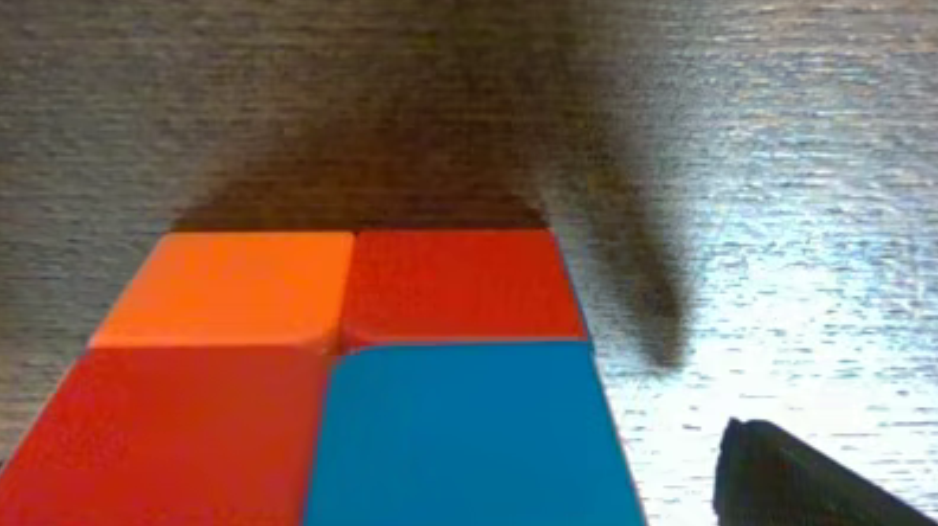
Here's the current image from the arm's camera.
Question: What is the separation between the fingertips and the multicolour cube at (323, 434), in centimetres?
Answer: 3.4 centimetres

